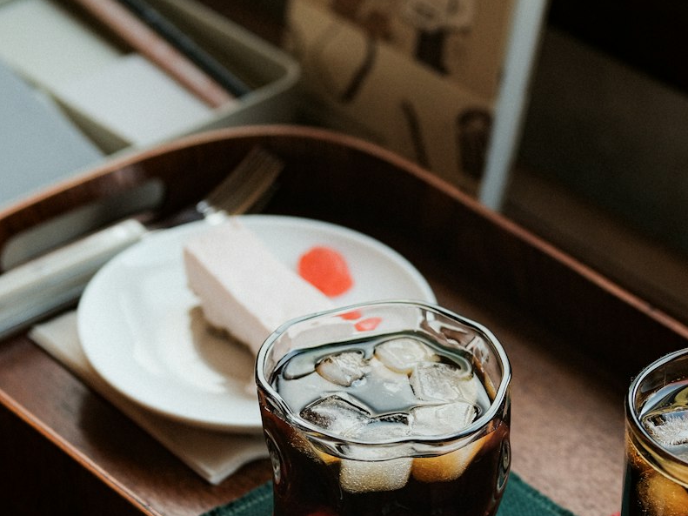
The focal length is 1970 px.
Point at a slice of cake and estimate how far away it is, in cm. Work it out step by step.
Location: (244, 283)
Edges: (188, 239), (291, 318)
Apparent span = √((291 − 188)² + (318 − 239)²) = 130 px
Real span ≈ 5.1 cm
Distance = focal length × real span ÷ apparent span = 1970 × 5.1 ÷ 130 = 77.3 cm
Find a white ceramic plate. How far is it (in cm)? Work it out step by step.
Location: (178, 335)
Edges: (90, 358), (407, 260)
Apparent span = √((407 − 90)² + (358 − 260)²) = 332 px
Real span ≈ 13.4 cm
Distance = focal length × real span ÷ apparent span = 1970 × 13.4 ÷ 332 = 79.5 cm
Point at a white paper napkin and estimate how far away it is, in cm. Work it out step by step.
Location: (163, 429)
Edges: (33, 329), (237, 468)
Apparent span = √((237 − 33)² + (468 − 329)²) = 247 px
Real span ≈ 9.5 cm
Distance = focal length × real span ÷ apparent span = 1970 × 9.5 ÷ 247 = 75.8 cm
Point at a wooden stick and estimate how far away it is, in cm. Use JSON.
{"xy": [112, 13], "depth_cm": 100.5}
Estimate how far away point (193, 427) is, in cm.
76.4
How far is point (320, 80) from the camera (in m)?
0.964
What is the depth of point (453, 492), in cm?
66.0
